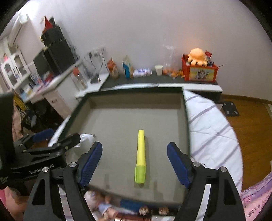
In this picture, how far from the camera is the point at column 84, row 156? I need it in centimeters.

It's about 8.2 cm away.

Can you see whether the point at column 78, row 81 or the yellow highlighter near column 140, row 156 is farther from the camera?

the point at column 78, row 81

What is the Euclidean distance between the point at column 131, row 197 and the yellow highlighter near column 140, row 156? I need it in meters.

Roughly 0.081 m in a straight line.

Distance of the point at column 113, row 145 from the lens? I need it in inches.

The point at column 113, row 145 sits about 8.9 in away.

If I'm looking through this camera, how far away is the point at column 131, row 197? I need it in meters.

0.146 m.

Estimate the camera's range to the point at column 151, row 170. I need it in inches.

6.9 in from the camera.

